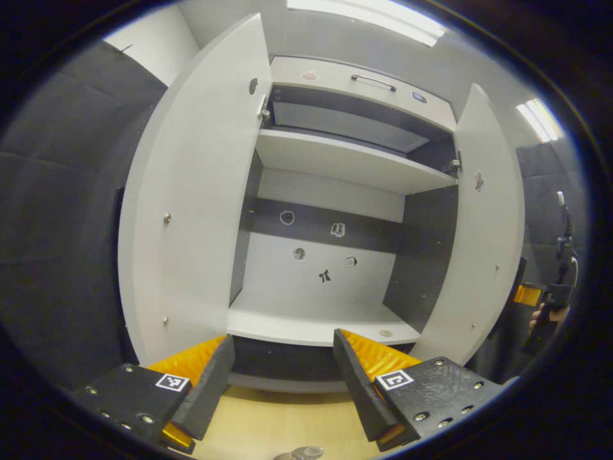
the surface at (288, 161) z-depth	531 mm
the cabinet at (328, 191) z-depth	646 mm
the surface at (182, 264) z-depth	167 mm
the surface at (261, 173) z-depth	595 mm
the surface at (197, 117) z-depth	135 mm
the surface at (403, 238) z-depth	652 mm
range the cabinet at (328, 191) to the surface at (182, 264)	544 mm
camera depth of the surface at (192, 117)	128 mm
